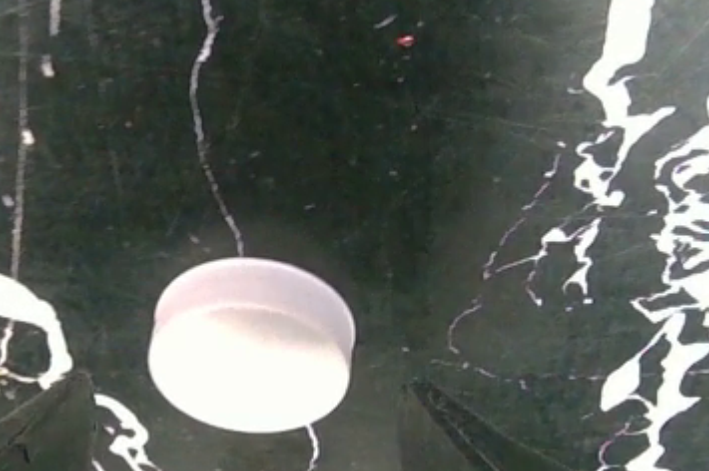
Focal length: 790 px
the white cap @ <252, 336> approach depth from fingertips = 0.2 inches
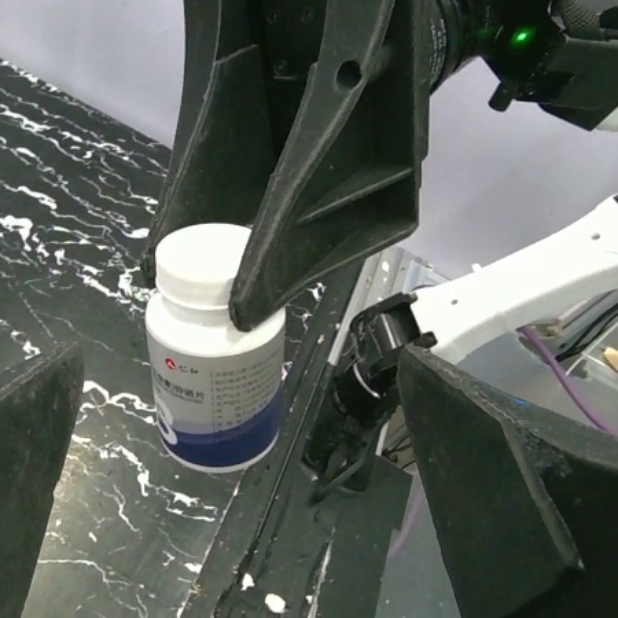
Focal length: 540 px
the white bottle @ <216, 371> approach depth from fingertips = 0.5 inches
